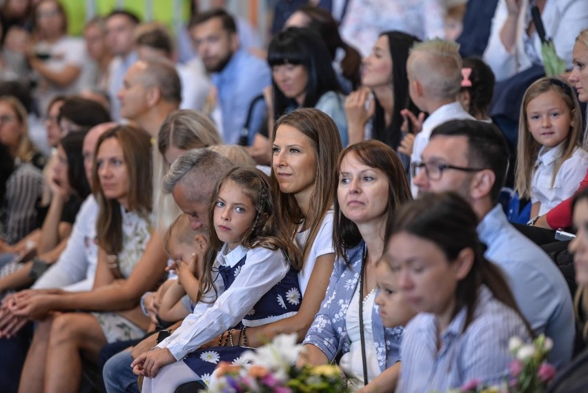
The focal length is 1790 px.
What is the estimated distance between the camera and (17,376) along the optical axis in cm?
856

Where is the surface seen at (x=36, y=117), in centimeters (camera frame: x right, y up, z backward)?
(-215, 66, -1487)

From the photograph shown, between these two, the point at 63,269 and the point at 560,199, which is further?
the point at 63,269

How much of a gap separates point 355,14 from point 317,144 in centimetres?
548

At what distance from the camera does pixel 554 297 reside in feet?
15.6

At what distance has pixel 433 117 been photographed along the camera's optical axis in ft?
26.0

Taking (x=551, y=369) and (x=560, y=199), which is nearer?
(x=551, y=369)

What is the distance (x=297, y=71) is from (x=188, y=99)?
354cm

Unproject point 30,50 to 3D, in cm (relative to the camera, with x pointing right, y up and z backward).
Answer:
(-226, 125, -1532)

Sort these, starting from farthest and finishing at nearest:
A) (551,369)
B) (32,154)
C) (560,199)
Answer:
(32,154)
(560,199)
(551,369)

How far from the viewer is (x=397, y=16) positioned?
11.7 meters

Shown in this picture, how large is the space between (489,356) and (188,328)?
2.17 meters

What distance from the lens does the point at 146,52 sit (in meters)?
13.4

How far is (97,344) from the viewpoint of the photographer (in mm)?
8133

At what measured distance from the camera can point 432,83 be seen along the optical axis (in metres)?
8.05

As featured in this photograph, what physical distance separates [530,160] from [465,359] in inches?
129

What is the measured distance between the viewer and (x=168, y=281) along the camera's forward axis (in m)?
7.61

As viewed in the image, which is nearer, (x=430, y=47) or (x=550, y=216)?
(x=550, y=216)

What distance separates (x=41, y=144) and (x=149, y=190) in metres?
5.59

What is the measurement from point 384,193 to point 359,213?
4.3 inches

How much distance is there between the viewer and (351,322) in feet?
19.1

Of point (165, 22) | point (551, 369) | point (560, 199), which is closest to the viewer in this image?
point (551, 369)

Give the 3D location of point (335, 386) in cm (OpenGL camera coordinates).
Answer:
(10, -47, -443)
